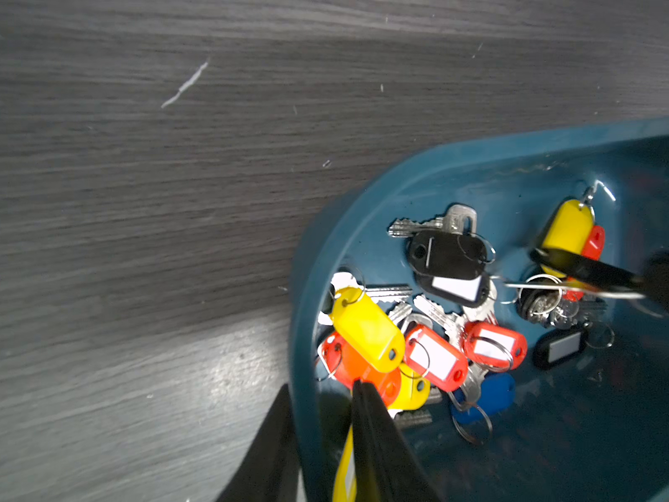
- pixel (335, 355) or the keys located at (435, 348) farther away: The keys located at (435, 348)
- the keys located at (435, 348) to pixel (247, 99) straight line: 133 millimetres
- pixel (604, 375) depth estimate: 183 millimetres
- farther from lens, pixel (139, 288) or pixel (615, 332): Pixel (615, 332)
- pixel (604, 375)–pixel (297, 218) distance: 209 millimetres
- 3D dist pixel (335, 355) to pixel (33, 102): 134 millimetres
- pixel (33, 102) range from camera: 84 millimetres
